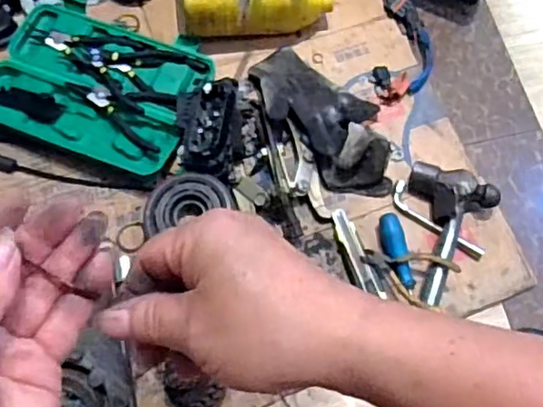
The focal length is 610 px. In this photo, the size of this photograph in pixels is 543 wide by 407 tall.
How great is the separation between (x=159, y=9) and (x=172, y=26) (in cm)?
4.2

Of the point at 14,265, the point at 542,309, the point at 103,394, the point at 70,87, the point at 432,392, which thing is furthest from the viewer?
the point at 70,87

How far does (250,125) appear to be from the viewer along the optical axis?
861mm

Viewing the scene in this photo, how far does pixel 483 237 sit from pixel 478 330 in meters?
0.589

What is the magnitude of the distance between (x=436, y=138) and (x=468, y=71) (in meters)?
0.137

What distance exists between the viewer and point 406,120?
34.17 inches

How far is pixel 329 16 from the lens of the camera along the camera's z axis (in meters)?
0.930

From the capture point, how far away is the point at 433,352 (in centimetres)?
25.0

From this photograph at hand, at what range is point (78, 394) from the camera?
591 millimetres

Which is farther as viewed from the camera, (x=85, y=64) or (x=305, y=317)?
(x=85, y=64)

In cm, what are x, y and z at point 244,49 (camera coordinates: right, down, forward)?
(-4.0, -23.5, 92.1)

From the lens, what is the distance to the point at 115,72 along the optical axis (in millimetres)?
886

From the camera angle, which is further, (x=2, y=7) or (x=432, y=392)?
(x=2, y=7)

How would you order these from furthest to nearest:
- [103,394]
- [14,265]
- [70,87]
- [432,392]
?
[70,87], [103,394], [14,265], [432,392]

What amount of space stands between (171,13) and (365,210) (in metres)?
0.427

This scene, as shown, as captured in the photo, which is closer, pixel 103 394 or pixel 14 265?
pixel 14 265

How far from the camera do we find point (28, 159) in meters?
0.865

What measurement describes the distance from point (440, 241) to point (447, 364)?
0.572 meters

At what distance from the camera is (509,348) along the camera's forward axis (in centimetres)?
24.8

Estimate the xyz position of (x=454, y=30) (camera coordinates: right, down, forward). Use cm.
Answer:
(29.0, -27.3, 92.5)

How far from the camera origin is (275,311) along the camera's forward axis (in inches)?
10.33

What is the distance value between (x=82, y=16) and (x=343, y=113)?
1.386ft

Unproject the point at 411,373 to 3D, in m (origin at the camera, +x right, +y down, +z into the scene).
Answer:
(0.057, 0.067, 0.250)
